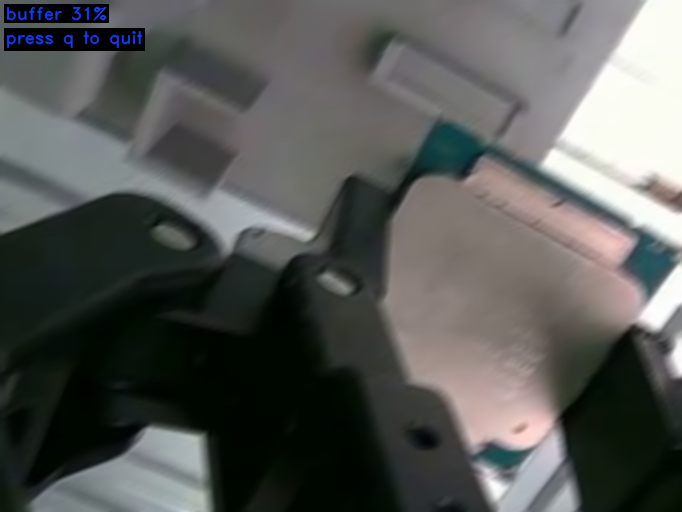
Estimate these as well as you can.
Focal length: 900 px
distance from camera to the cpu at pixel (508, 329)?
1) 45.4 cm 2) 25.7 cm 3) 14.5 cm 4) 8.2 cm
3)
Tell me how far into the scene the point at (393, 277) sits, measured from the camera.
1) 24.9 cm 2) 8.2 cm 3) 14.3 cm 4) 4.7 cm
3)
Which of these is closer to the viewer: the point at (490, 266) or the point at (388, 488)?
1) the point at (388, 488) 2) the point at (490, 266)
1)
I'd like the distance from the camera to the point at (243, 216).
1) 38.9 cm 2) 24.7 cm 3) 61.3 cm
1)
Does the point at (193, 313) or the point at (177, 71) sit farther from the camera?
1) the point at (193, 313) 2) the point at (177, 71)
2)
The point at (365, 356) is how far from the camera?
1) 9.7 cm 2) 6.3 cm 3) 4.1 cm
1)
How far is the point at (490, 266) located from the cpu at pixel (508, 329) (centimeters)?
1.2 cm
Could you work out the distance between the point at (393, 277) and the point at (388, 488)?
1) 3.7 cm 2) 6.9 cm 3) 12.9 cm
2)
